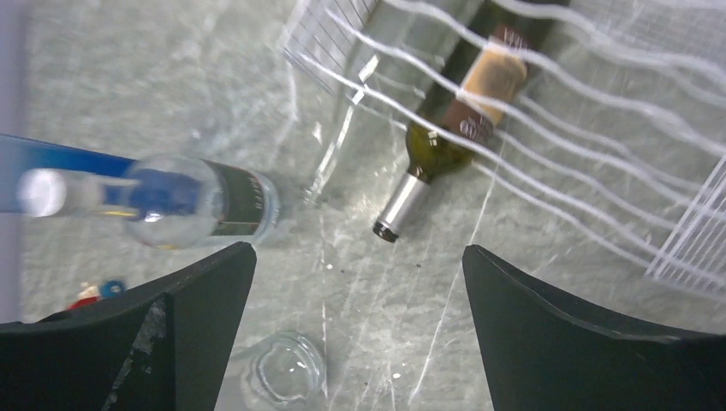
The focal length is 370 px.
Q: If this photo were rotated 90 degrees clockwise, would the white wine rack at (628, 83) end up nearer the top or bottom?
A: bottom
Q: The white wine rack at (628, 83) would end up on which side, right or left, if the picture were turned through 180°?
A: left
